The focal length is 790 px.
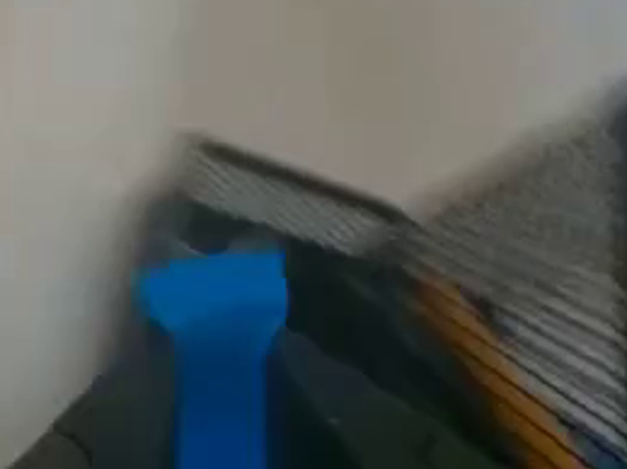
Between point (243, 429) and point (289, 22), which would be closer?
point (243, 429)

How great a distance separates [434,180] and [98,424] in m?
0.185

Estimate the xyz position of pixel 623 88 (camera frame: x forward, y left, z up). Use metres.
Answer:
(0.300, -0.103, 0.050)

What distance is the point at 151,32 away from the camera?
21.2cm

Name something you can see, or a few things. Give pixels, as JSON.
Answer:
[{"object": "small blue eraser", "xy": [216, 407]}]

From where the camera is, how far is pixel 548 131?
0.274m

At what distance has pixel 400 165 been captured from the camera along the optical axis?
24.0 centimetres

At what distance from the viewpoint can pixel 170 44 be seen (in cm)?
21.4

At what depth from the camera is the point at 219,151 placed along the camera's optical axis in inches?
8.31

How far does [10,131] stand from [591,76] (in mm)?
201

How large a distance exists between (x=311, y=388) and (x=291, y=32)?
0.552 ft

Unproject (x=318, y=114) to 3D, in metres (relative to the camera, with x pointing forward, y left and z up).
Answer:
(0.231, 0.000, 0.034)

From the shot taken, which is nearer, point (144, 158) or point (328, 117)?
point (144, 158)

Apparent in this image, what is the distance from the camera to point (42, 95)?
7.48 inches

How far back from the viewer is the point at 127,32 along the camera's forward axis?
0.209m

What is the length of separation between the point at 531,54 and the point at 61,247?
17.7 cm

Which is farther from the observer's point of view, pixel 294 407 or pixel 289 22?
pixel 289 22

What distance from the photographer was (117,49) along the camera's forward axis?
0.205m
